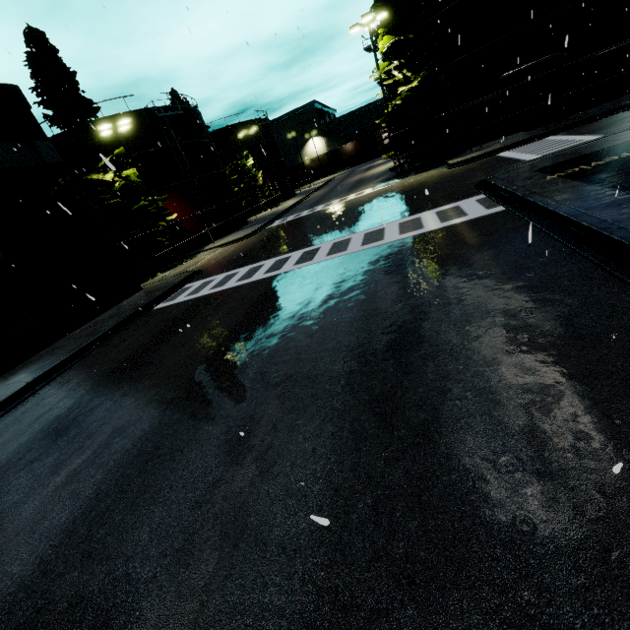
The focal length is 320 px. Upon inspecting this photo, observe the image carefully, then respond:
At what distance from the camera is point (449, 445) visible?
3385 millimetres

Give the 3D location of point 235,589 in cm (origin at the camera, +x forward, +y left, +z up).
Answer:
(287, 72, -250)

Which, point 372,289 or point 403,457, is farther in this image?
point 372,289

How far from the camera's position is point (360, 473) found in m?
3.46

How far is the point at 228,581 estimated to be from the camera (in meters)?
2.95

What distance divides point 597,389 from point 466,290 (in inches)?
120

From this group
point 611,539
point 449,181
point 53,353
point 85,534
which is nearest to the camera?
point 611,539

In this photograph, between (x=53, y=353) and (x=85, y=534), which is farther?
(x=53, y=353)

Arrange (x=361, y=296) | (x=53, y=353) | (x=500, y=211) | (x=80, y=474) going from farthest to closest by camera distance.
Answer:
1. (x=53, y=353)
2. (x=500, y=211)
3. (x=361, y=296)
4. (x=80, y=474)

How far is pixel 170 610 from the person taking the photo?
290 cm

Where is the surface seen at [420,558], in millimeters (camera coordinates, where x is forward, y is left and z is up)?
(2588, -869, -2002)

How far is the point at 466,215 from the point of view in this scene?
10453mm

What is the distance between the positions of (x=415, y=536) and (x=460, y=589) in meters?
0.46

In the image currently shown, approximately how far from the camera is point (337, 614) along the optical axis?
2459 millimetres

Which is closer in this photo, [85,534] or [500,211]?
[85,534]

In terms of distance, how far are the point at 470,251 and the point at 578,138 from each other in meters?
13.2

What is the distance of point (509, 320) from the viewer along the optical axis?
488 centimetres

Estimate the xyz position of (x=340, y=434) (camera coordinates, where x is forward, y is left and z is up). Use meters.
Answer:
(4.05, -0.32, -1.54)

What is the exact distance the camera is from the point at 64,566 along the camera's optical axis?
3.74 meters

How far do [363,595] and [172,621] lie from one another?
69.6 inches

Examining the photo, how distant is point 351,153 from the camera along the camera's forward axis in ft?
255

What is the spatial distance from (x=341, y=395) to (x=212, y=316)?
22.7 feet

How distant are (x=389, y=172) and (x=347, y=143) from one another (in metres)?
49.4
